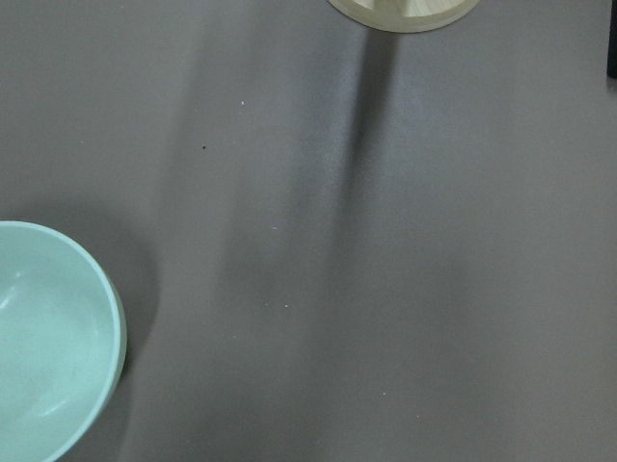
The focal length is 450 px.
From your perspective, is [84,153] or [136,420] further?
[84,153]

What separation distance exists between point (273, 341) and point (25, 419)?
0.507 ft

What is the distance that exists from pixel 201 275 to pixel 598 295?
268 mm

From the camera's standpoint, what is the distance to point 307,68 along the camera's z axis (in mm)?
333

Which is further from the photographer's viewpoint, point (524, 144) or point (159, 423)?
point (524, 144)

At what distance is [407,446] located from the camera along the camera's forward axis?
27.8cm

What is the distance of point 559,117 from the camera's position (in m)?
0.328

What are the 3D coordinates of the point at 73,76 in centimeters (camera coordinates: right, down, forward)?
(-17.4, -11.3, 32.8)

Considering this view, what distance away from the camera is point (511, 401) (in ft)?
0.933

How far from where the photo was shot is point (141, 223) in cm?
30.5

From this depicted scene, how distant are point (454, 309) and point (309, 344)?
0.099m

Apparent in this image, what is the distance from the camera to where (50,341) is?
0.282 metres

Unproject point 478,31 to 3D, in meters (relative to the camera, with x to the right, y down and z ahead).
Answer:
(0.130, -0.153, 0.343)

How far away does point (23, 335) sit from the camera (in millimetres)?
282

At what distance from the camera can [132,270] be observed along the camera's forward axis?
29.8 cm

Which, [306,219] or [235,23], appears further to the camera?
[235,23]

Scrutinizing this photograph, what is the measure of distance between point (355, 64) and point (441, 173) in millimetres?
105

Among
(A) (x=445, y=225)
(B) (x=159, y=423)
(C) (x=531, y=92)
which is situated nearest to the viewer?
(B) (x=159, y=423)

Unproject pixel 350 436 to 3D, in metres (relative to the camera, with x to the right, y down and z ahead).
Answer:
(0.025, 0.129, 0.278)

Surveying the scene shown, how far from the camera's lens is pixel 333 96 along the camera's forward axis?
12.92 inches

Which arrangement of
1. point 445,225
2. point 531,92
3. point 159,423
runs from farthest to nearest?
point 531,92 > point 445,225 > point 159,423

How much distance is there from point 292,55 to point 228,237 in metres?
0.146

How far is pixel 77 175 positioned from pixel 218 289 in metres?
0.129
